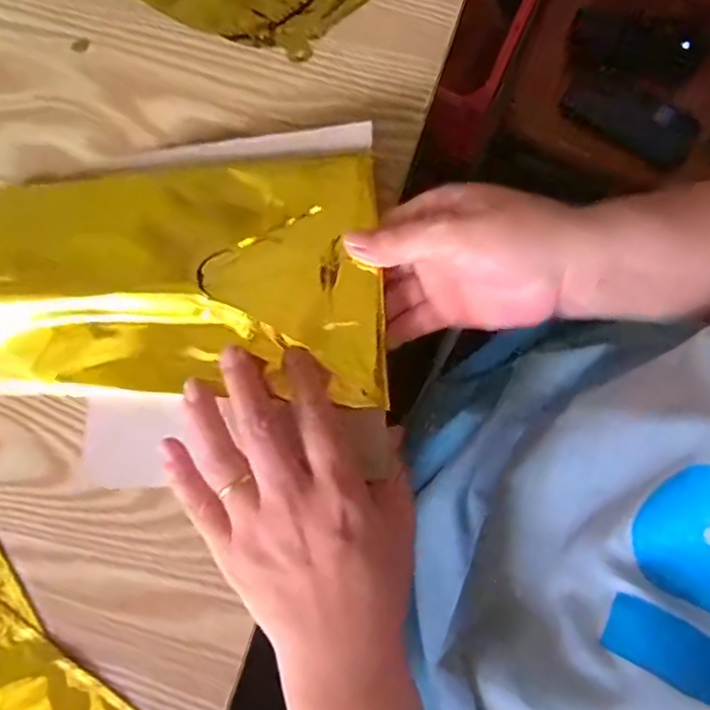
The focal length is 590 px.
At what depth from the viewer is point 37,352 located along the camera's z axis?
322 millimetres

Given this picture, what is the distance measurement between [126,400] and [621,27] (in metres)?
0.777

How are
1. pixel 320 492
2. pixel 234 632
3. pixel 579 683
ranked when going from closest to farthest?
pixel 579 683 < pixel 320 492 < pixel 234 632

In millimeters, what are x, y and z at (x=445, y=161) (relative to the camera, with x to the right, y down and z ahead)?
(132, -285, 840)

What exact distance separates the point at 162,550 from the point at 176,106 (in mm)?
263

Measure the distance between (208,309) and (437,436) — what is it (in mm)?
200

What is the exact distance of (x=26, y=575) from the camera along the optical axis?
1.037 feet

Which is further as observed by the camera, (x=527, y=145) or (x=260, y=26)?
(x=527, y=145)

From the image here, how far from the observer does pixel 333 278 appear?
0.315 metres

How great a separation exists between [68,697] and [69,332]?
179mm

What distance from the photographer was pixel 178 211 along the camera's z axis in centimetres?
31.8

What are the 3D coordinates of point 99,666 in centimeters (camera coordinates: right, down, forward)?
(-12.6, 15.3, 30.5)

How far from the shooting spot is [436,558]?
15.03 inches

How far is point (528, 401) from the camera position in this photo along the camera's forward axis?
0.397m

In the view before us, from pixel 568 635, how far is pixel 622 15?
785 mm

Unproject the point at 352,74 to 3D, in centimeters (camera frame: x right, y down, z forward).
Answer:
(-0.1, -18.1, 36.5)

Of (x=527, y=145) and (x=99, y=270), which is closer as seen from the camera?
(x=99, y=270)

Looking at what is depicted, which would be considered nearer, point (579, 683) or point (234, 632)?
point (579, 683)

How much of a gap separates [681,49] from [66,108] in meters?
0.748

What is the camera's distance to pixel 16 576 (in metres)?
0.316

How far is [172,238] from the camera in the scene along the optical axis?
1.037 ft

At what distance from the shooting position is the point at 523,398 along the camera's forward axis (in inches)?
15.82

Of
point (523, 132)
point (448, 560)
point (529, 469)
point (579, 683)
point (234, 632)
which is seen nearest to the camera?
point (579, 683)
